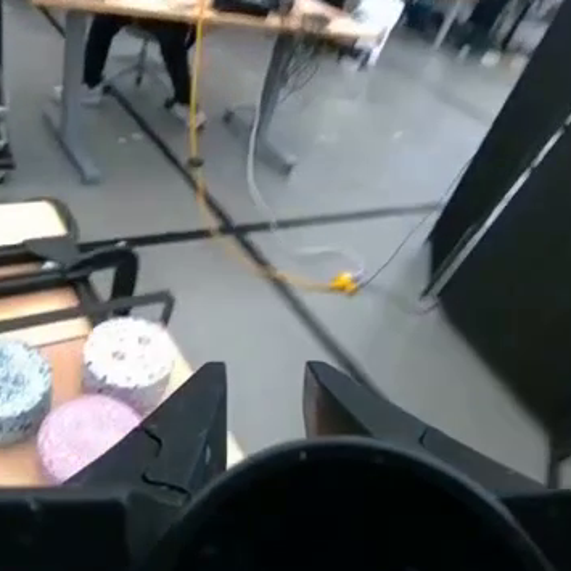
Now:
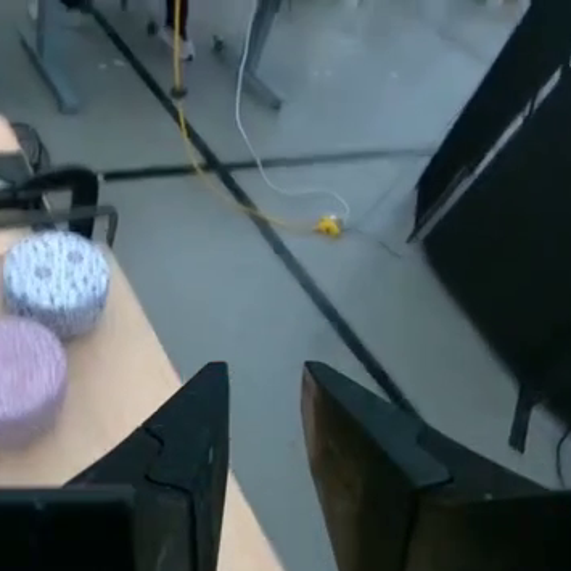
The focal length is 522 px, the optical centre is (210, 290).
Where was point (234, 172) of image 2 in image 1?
[249, 234]
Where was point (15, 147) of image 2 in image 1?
[63, 231]
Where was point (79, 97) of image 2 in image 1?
[100, 169]
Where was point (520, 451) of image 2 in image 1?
hidden
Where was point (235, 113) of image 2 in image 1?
[248, 178]
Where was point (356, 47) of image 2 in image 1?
[360, 111]
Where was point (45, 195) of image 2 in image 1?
[91, 273]
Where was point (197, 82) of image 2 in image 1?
[209, 151]
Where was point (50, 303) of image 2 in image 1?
[127, 382]
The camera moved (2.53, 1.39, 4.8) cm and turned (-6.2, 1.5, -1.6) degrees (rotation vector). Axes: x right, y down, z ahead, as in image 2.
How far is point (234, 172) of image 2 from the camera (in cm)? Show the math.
In image 1: (249, 234)
Lens distortion: small
With the camera's turn undone = (249, 234) rotated by (6.2, -1.5, 1.6) degrees = (238, 177)
Parallax in y = 177 - 172 = 5 px, too small to triangulate
Estimated depth: about 227.4 cm
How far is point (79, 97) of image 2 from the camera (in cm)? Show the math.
In image 1: (100, 169)
Lens distortion: small
With the camera's turn undone = (100, 169) rotated by (6.2, -1.5, 1.6) degrees = (86, 103)
Parallax in x = 86 - 79 = 7 px, too small to triangulate
Estimated depth: about 231.1 cm
